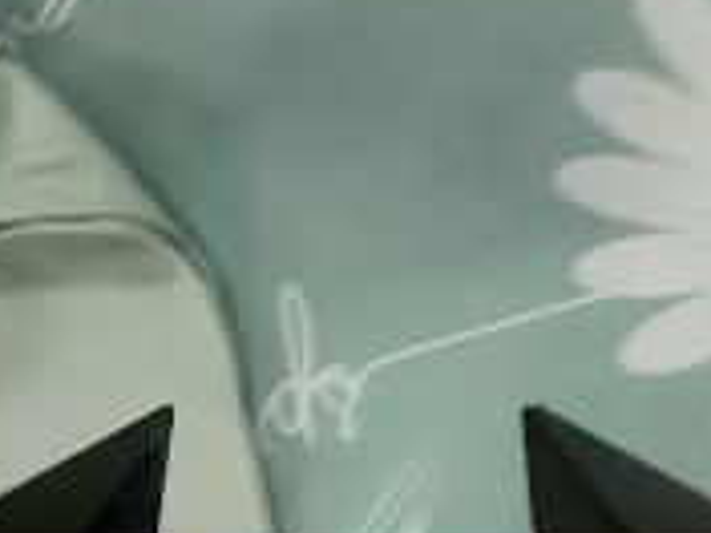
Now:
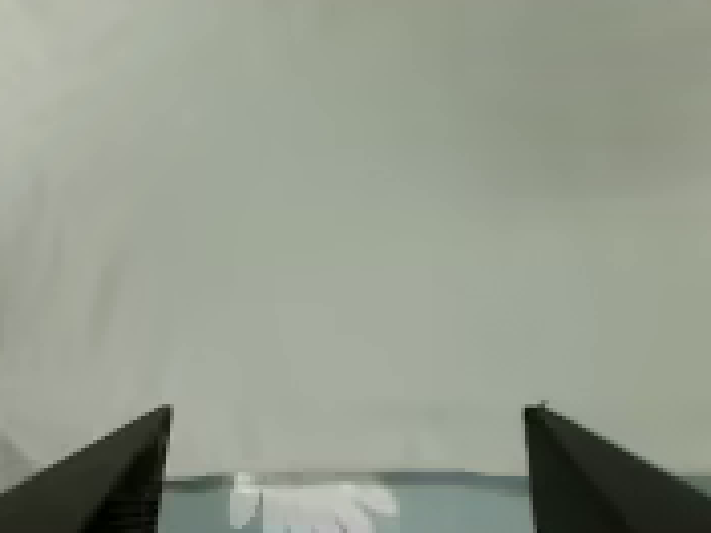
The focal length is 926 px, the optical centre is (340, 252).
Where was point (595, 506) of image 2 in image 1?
on the gripper
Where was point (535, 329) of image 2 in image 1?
[180, 364]
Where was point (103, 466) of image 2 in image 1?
on the gripper
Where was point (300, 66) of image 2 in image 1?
out of view
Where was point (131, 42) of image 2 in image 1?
out of view
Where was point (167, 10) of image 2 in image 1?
out of view
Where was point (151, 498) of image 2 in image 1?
on the gripper
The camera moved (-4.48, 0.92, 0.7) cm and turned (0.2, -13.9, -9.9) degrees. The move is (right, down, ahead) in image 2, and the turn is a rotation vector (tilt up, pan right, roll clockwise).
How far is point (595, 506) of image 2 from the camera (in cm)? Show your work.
In image 1: it moves with the camera, so can't triangulate
Estimated depth: about 15.8 cm
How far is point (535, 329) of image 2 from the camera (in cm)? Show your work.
In image 1: (180, 364)
Lens distortion: small
Without the rotation = (180, 364) rotated by (-0.2, 13.9, 9.9) degrees = (388, 356)
Shift in x = 388 - 535 = -147 px
Pixels from centre = 388 - 340 = 48 px
Depth = (focal length * move right - pixels from centre * move ahead) / shift = (926 * (-4.48) - 48 * 0.7) / (-147) = (-4148.48 - 33.6) / (-147) = -4182.08 / (-147) = 28.4 cm
